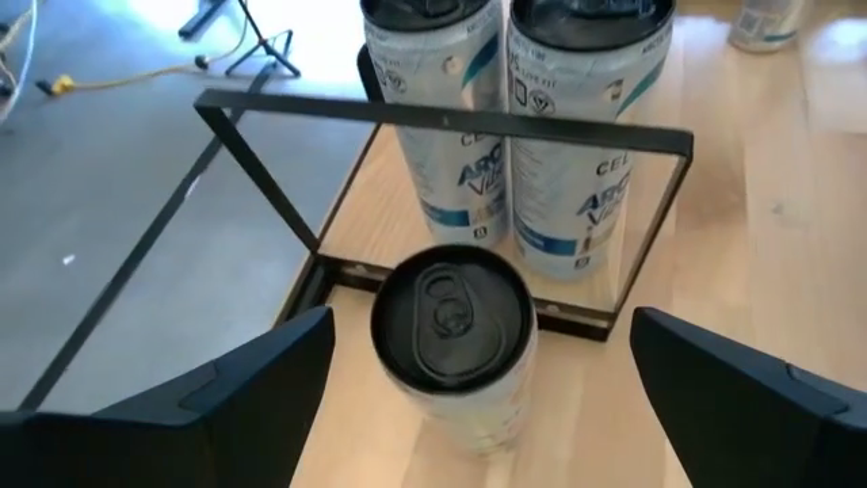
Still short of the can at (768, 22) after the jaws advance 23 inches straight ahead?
no
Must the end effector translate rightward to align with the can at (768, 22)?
yes
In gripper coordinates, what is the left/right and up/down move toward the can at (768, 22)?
right: 27.6 centimeters and up: 11.1 centimeters
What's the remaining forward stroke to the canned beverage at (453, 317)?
around 3.1 centimeters
